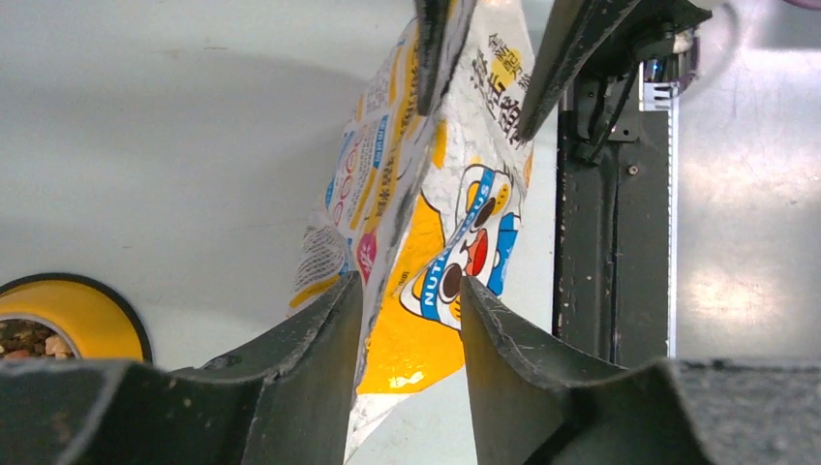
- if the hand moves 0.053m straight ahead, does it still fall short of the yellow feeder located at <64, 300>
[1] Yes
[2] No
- 1
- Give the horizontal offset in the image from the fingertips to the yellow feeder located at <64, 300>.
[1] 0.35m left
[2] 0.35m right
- 1
